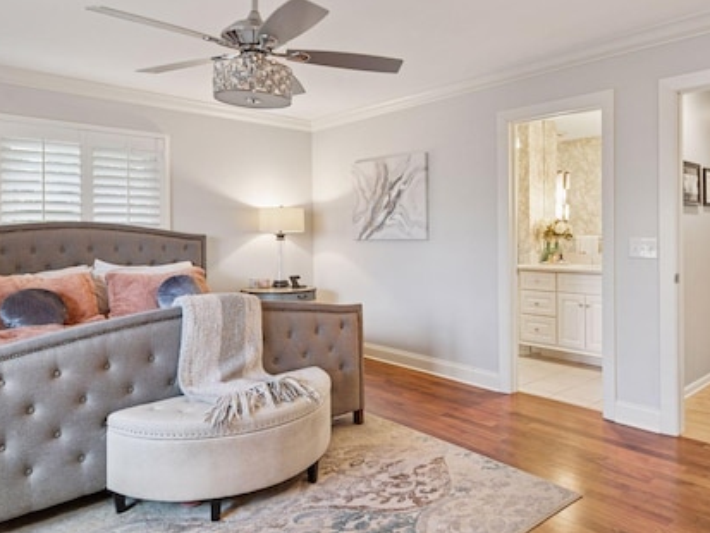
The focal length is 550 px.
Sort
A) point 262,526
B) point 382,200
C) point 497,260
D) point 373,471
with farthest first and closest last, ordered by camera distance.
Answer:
1. point 382,200
2. point 497,260
3. point 373,471
4. point 262,526

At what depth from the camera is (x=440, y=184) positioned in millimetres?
4692

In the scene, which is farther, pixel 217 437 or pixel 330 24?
pixel 330 24

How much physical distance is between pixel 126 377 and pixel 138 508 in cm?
59

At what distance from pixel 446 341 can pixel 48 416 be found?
122 inches

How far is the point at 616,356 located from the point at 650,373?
0.23 meters

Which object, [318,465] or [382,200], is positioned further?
[382,200]

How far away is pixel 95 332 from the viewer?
8.48ft

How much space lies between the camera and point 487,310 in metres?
4.39

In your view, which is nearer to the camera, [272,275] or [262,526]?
[262,526]

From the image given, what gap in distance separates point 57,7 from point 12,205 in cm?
178

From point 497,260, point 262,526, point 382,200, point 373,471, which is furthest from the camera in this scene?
point 382,200

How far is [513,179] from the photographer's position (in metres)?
4.15

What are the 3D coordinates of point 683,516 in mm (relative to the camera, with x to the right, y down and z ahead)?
(1428, 1084, 2368)

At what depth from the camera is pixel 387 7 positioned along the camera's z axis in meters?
2.99

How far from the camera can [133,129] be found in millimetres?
4809

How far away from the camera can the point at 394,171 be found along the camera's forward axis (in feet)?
16.5

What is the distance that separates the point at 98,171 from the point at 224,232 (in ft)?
3.97

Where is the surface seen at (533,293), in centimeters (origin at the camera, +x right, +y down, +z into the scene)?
(175, 26, 531)

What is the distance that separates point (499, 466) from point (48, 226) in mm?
3628

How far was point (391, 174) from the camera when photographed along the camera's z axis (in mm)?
5074

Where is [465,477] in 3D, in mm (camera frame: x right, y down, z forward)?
(560, 1056, 2813)

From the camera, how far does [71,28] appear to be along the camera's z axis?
133 inches
